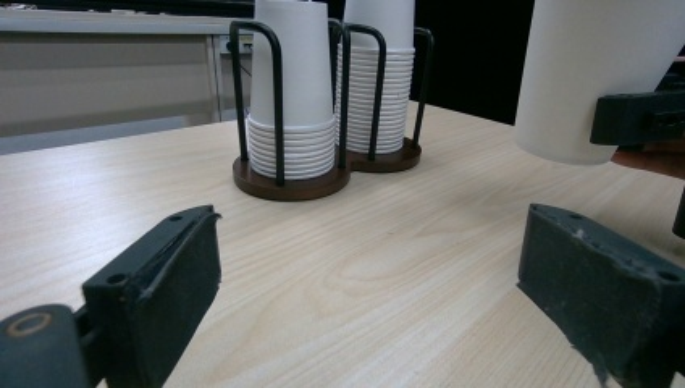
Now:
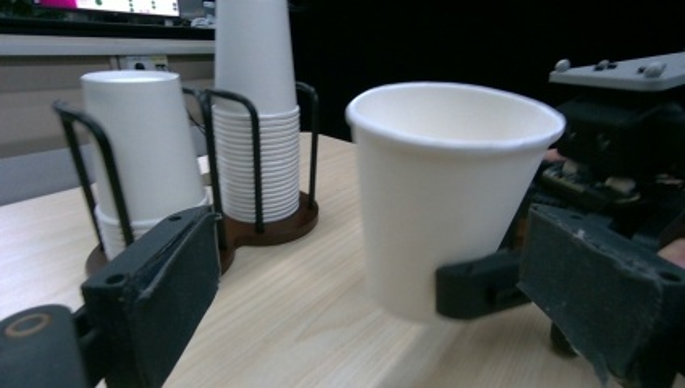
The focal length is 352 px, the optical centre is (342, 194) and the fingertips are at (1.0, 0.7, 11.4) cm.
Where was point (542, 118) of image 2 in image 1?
out of view
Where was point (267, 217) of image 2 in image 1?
[378, 148]
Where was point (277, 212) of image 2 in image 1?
[386, 145]
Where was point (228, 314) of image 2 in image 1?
[353, 214]
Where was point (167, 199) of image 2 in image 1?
[310, 111]
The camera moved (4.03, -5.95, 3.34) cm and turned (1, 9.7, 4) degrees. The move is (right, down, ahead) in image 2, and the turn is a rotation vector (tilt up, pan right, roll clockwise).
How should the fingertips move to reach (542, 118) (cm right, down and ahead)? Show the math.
Match in image 1: out of view, so can't triangulate
Depth ≈ 14.2 cm
Right of the camera = (x - centre x) * depth / focal length = (542 - 342) * 14.2 / 352 = 8.1 cm
Down from the camera = (y - centre y) * depth / focal length = (118 - 194) * 14.2 / 352 = -3.1 cm
Offset = (right, down, depth) - fingertips = (8.1, -3.1, 14.2) - (1.0, 0.7, 11.4) = (7.1, -3.8, 2.8) cm
Is that point where the fingertips would close? no
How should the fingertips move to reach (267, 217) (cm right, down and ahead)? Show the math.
Match in image 1: (378, 148)
Lens distortion: small
With the camera's turn undone = (378, 148) rotated by (-1, -9.7, -4) degrees = (315, 154)
Disparity in y = 154 - 217 = -63 px
Pixels from centre = 154 - 194 = -40 px
Depth = (focal length * move down - pixels from centre * move ahead) / disparity = (352 * (-5.95) - (-40) * 3.34) / (-63) = (-2094.4 - (-133.6)) / (-63) = -1960.8 / (-63) = 31.1 cm
Right of the camera = (x - centre x) * depth / focal length = (267 - 342) * 31.1 / 352 = -6.6 cm
Down from the camera = (y - centre y) * depth / focal length = (217 - 194) * 31.1 / 352 = 2.0 cm
Offset = (right, down, depth) - fingertips = (-6.6, 2.0, 31.1) - (1.0, 0.7, 11.4) = (-7.6, 1.3, 19.7) cm
Is that point where the fingertips would close? no
